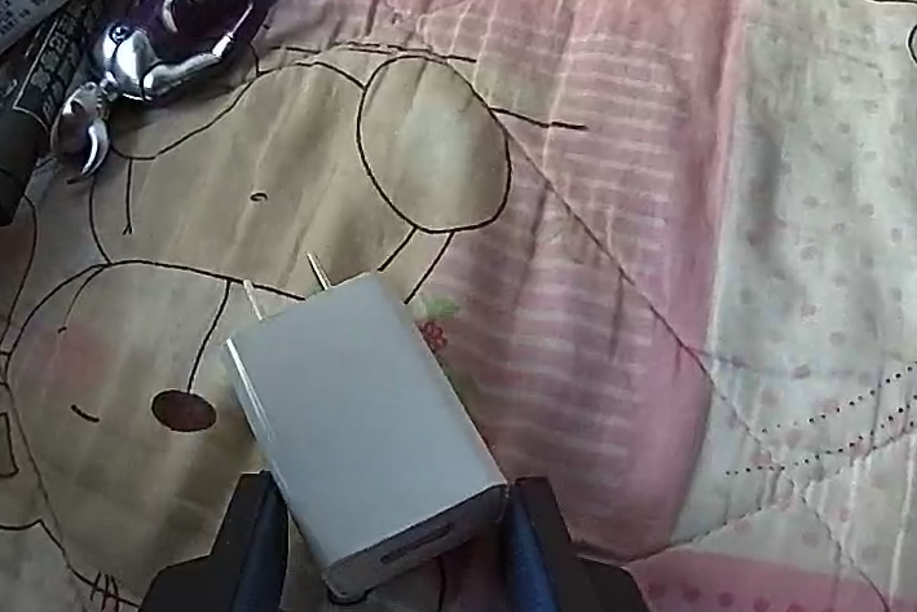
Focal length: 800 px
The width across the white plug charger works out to three centimetres.
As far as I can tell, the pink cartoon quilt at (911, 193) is thirteen centimetres from the camera.
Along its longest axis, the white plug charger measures five centimetres.
